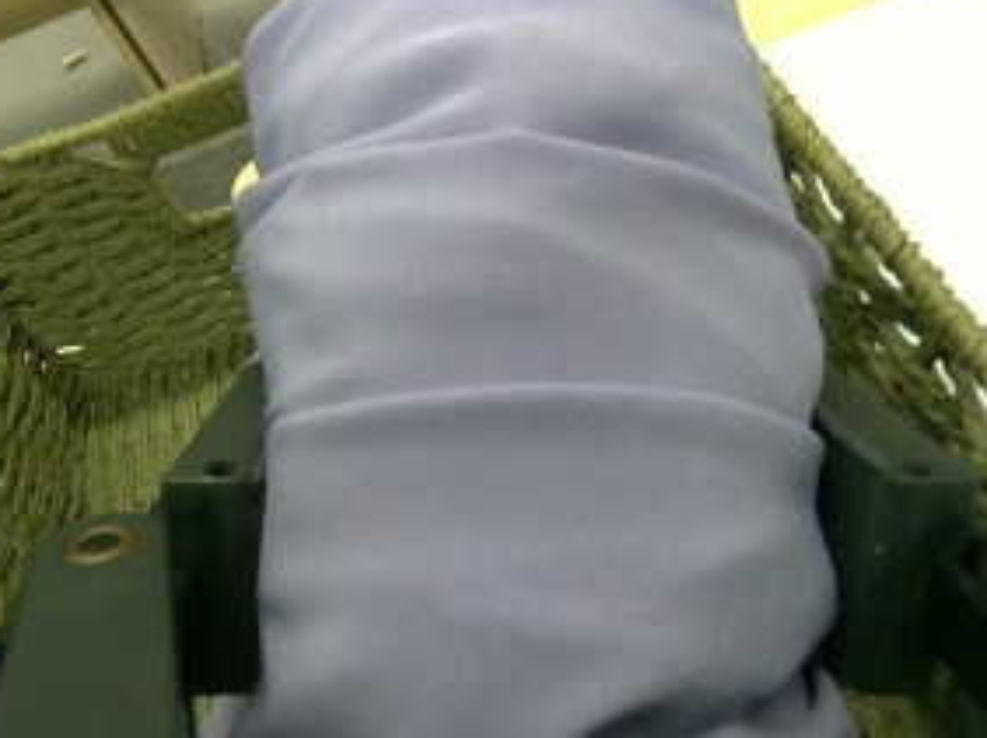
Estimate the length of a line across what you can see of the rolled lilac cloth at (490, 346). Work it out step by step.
Real span ≈ 5.8 cm
Edge pixels: (260, 346), (820, 346)
Span in the image = 820 - 260 = 560 px
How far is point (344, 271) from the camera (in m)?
0.071
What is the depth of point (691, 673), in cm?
6.2
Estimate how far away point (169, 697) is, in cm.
5.2
